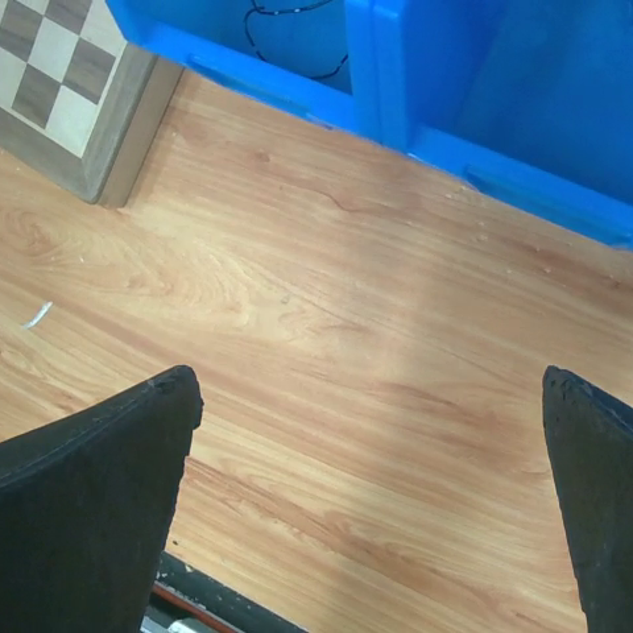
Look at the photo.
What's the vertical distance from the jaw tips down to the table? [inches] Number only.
6.3
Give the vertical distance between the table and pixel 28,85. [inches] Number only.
1.0
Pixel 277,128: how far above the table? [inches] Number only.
0.0
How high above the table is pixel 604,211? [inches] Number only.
2.2
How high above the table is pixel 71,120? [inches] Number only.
1.0
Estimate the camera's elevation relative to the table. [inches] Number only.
11.8
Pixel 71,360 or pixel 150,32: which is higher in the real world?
pixel 150,32
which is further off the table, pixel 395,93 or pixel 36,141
pixel 395,93
